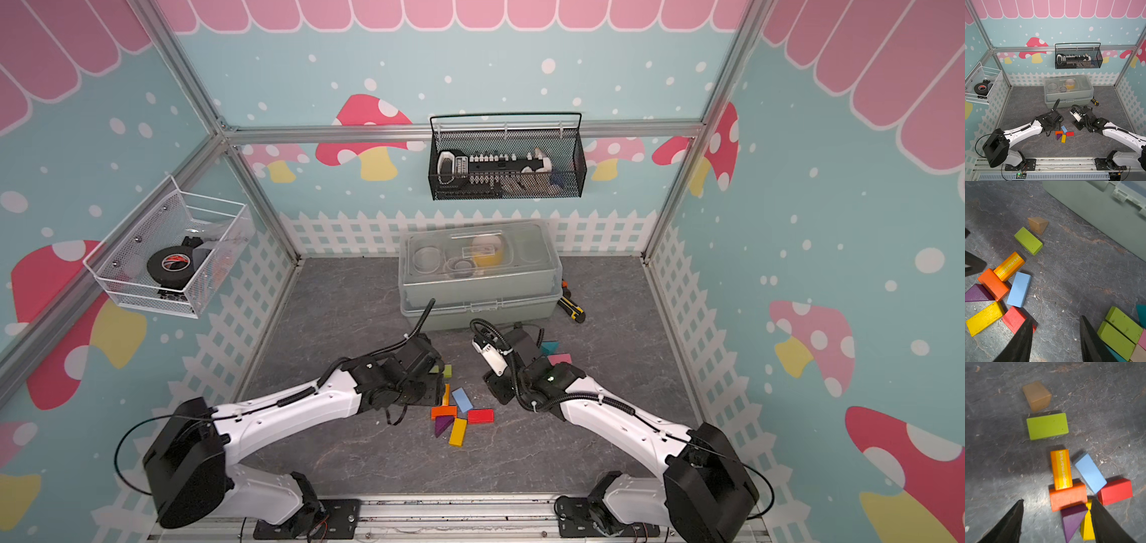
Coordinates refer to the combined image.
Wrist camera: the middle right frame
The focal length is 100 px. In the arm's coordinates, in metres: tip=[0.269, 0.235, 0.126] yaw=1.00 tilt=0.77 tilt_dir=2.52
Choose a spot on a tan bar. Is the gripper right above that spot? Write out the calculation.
Tan bar: pixel (1141, 354)
Spot straight below the gripper: (1052, 314)
Error right in the picture ≈ 0.158 m
Error up in the picture ≈ -0.060 m
Picture right, in the arm's axes = (cos(yaw), sin(yaw)) = (cos(1.00), sin(1.00)) = (0.540, 0.841)
Picture up, in the arm's axes = (-sin(yaw), cos(yaw)) = (-0.841, 0.540)
Move = error right × picture right + error up × picture up = 0.158 × (0.540, 0.841) + (-0.060) × (-0.841, 0.540) = (0.136, 0.100) m
Goal = tip + move = (0.269, 0.235) + (0.136, 0.100) = (0.405, 0.335) m
Distance to move = √(0.136² + 0.100²) = 0.169 m
Lined up (within 0.02 m)? 0.169 ≥ 0.02, so no
